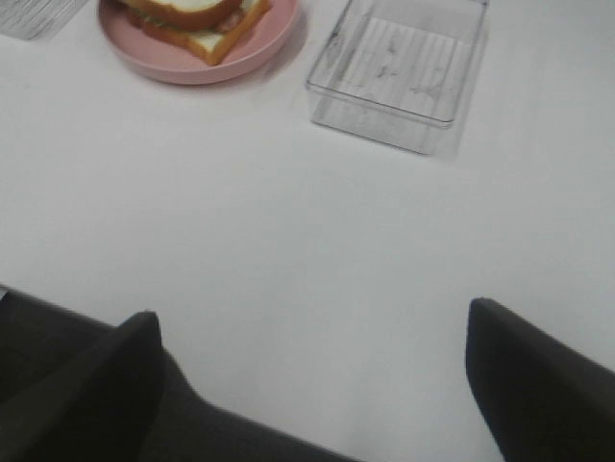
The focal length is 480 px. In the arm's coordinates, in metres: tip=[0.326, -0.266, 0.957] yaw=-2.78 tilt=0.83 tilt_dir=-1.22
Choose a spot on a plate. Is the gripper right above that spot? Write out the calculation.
Plate: pixel (152, 58)
Going straight down, the gripper lands at: (292, 411)
Error right in the picture ≈ -0.145 m
Error up in the picture ≈ 0.332 m
Picture right, in the arm's axes = (cos(yaw), sin(yaw)) = (cos(-2.78), sin(-2.78)) = (-0.935, -0.354)
Picture up, in the arm's axes = (-sin(yaw), cos(yaw)) = (0.354, -0.935)
Move = error right · picture right + error up · picture up = -0.145 · (-0.935, -0.354) + 0.332 · (0.354, -0.935) = (0.253, -0.259) m
Target = tip + move = (0.326, -0.266) + (0.253, -0.259) = (0.579, -0.525) m
Distance to move = √(0.253² + (-0.259)²) = 0.362 m
Lined up (within 0.02 m)? 0.362 ≥ 0.02, so no
